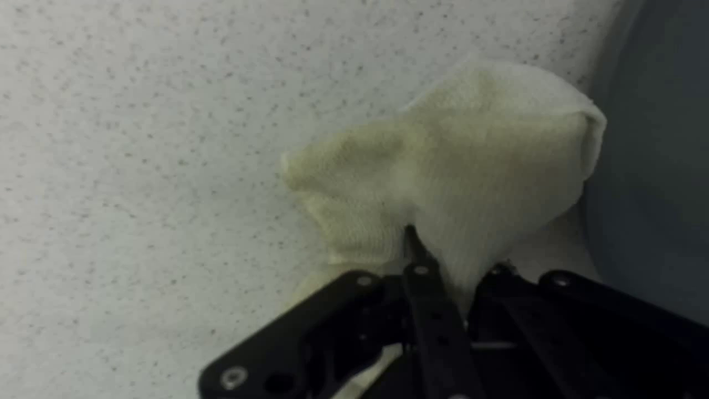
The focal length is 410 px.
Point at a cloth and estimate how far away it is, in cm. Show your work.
Position in the image: (468, 168)
Edge pixels: (330, 254), (602, 114)
Apparent span = √((602 - 330)² + (254 - 114)²) = 306 px
Physical span ≈ 11.2 cm
Distance = focal length × physical span / apparent span = 410 × 11.2 / 306 = 15.0 cm
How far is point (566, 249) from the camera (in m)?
0.203
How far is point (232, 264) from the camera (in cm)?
19.2
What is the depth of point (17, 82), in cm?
15.0
